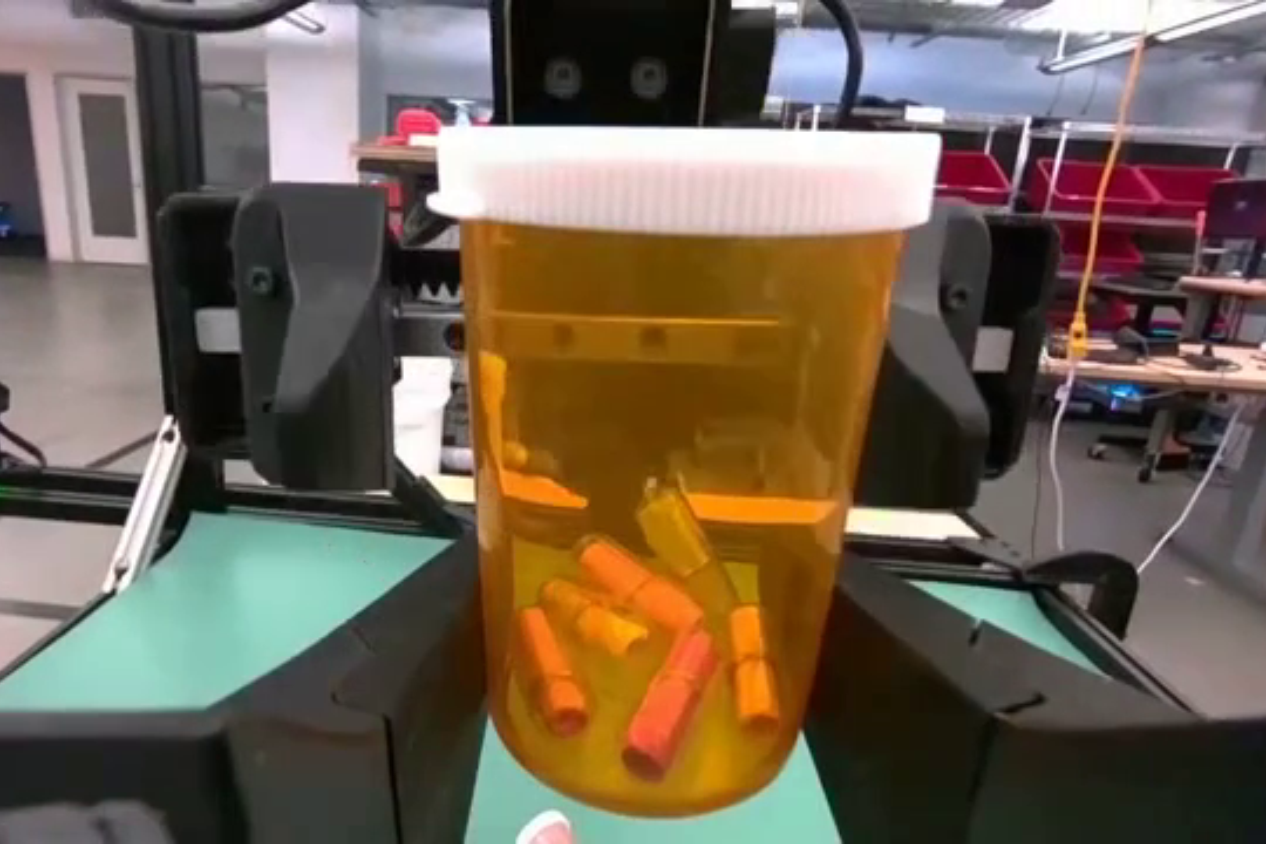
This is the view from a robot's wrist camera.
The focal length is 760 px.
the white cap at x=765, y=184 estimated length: 45mm.
